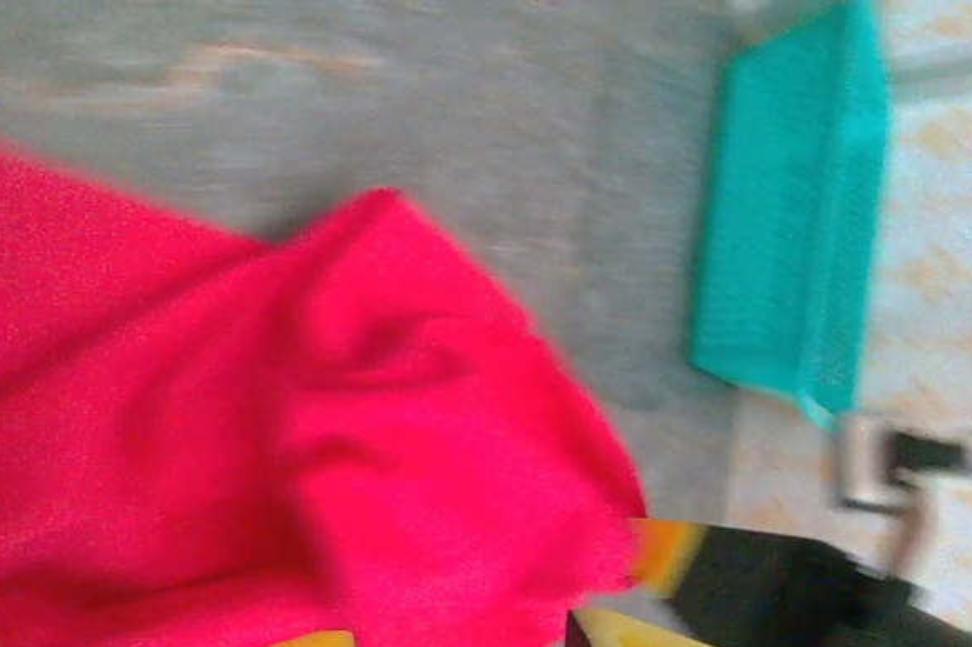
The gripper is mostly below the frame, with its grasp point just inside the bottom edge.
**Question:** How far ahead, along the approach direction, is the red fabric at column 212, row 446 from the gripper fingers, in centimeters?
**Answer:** 12.0 cm

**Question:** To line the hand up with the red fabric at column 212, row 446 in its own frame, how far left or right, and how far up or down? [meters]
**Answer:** Left: 0.082 m, then down: 0.037 m

